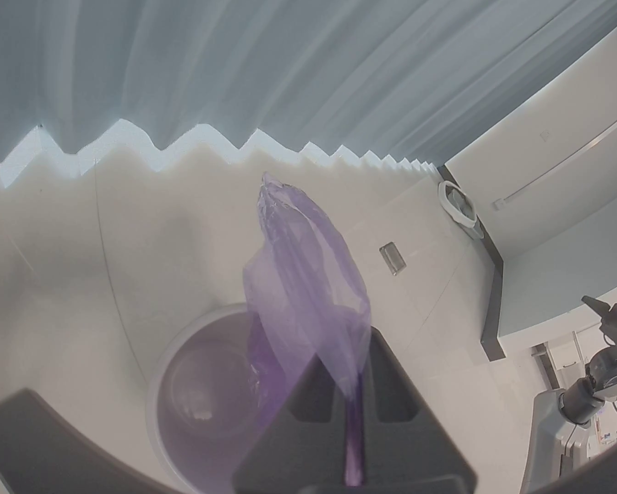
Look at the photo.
point (497, 66) observed depth:
64.9 centimeters
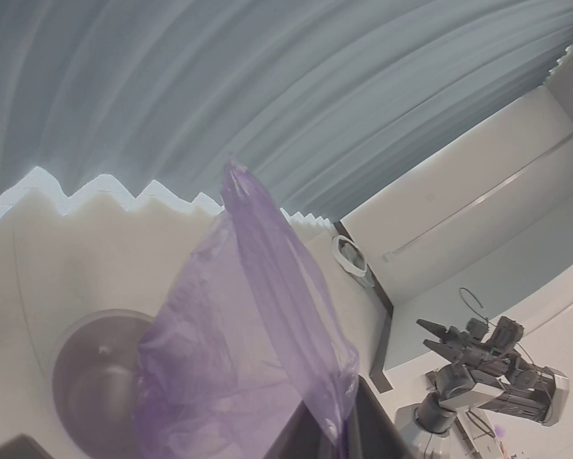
point (363, 350) observed depth:
124.4 centimeters
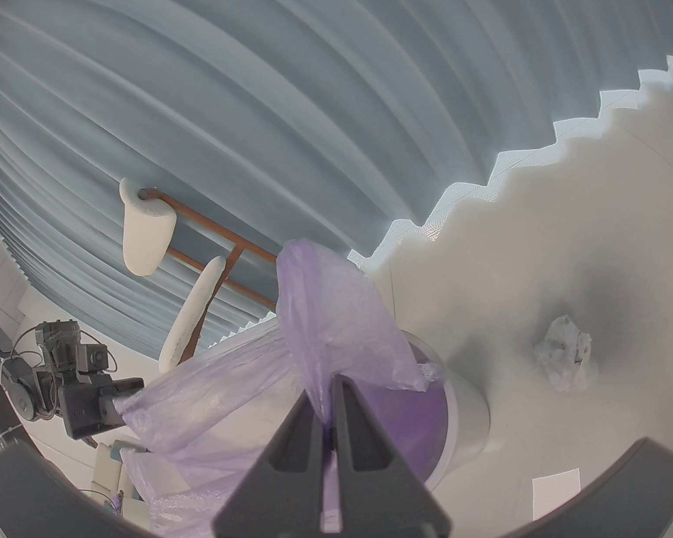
point (304, 134) observed depth:
55.0 centimeters
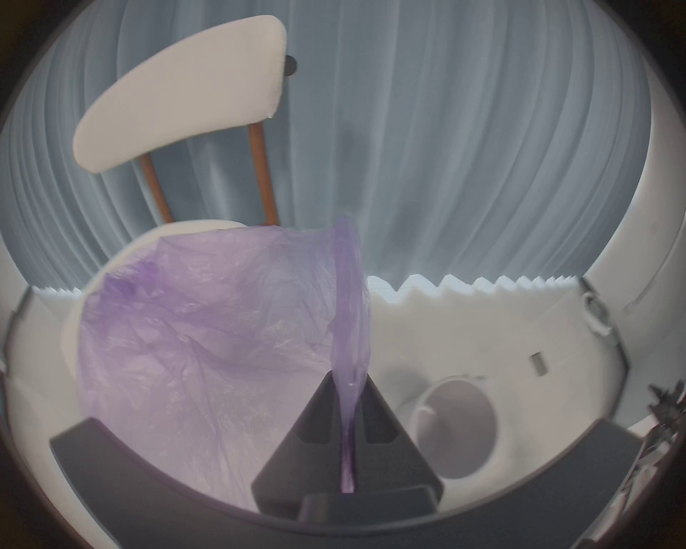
point (261, 143) observed depth:
28.9 centimeters
